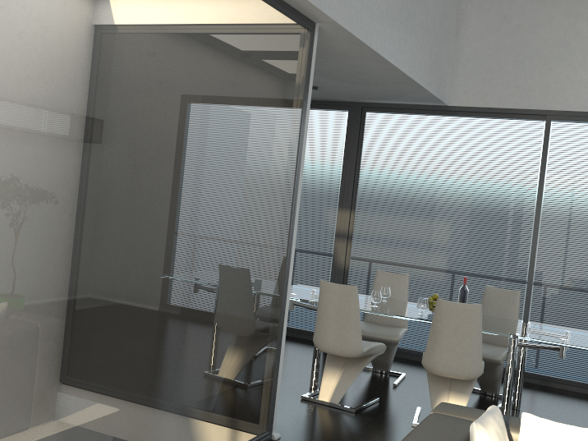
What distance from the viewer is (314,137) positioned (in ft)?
27.1

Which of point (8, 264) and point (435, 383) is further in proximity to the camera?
point (435, 383)

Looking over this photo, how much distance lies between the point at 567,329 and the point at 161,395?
3.83 m

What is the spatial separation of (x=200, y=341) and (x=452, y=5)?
4.98 meters

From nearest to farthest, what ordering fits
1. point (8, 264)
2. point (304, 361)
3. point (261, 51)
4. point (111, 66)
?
point (8, 264) → point (111, 66) → point (261, 51) → point (304, 361)

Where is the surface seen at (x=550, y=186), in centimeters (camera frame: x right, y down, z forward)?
(252, -34, 723)

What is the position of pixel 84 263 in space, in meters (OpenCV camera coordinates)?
(-0.83, 0.17, 2.86)

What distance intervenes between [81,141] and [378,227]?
548 cm

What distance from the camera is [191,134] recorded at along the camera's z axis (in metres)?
3.47

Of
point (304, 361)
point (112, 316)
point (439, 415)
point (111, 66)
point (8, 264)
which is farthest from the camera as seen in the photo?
point (304, 361)

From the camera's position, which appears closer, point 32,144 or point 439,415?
point 32,144

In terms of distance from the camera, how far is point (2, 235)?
2.45 metres

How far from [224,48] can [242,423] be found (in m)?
2.18

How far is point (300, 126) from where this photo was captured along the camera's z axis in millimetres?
4617

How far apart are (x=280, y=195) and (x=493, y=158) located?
12.2 feet

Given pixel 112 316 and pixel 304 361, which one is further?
pixel 304 361

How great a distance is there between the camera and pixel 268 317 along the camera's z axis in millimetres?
4497

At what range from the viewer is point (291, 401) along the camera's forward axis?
223 inches

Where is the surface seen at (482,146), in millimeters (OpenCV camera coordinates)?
(1934, -760, 7523)

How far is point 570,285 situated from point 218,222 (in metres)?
4.59

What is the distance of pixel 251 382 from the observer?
14.4 ft

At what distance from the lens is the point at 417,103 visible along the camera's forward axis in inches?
302

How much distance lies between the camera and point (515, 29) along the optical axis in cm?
738
